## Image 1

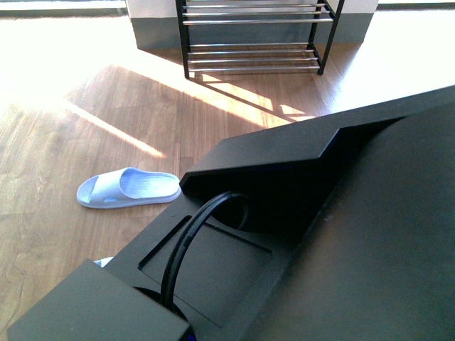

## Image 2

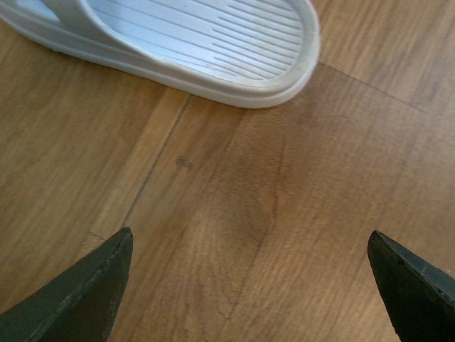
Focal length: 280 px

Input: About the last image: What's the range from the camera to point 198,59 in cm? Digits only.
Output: 18.3
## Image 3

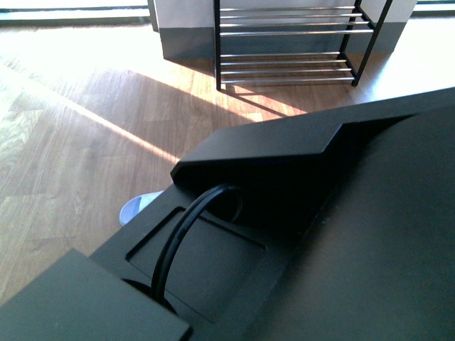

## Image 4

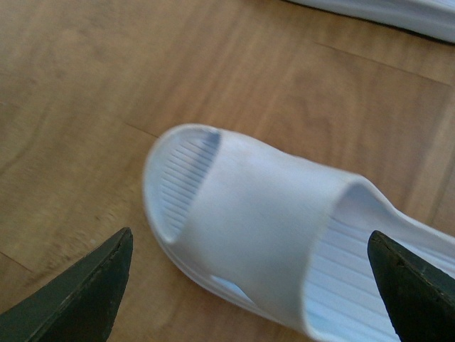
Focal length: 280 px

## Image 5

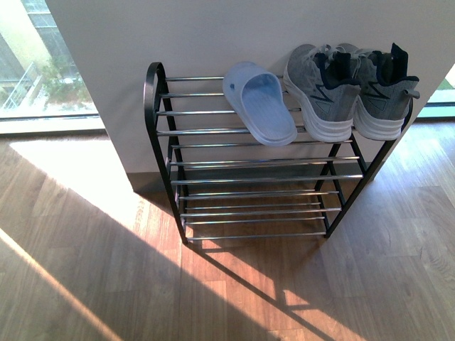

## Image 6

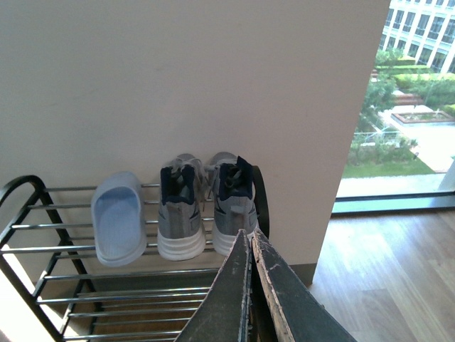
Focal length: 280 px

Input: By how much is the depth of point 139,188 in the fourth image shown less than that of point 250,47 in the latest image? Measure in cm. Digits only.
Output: 25.0
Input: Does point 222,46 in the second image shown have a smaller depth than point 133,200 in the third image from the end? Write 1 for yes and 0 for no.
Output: 1
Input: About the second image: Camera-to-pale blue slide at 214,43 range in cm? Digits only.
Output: 18.7
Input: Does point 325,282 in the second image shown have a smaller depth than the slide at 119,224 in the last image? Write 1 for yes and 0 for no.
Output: 1
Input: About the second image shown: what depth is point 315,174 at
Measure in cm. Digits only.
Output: 18.9
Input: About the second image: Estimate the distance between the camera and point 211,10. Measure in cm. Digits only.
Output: 18.9
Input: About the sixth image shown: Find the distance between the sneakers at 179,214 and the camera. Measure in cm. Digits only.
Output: 42.7
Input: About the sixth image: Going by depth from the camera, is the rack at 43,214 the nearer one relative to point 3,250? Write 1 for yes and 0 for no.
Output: 0
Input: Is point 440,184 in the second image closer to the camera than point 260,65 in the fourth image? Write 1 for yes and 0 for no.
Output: 1
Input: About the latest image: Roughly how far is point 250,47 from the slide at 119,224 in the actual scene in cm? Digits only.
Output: 39.1
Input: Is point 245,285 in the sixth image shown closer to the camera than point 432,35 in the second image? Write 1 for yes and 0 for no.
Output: 1
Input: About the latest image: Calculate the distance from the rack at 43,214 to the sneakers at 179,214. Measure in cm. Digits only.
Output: 40.4
